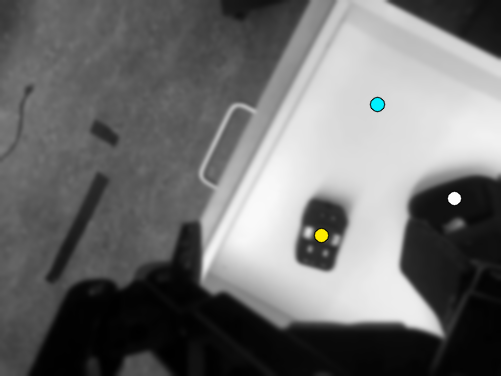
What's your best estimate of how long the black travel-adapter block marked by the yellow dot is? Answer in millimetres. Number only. 83
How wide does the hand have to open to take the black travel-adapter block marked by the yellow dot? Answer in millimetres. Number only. 50
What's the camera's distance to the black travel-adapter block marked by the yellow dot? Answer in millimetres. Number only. 464
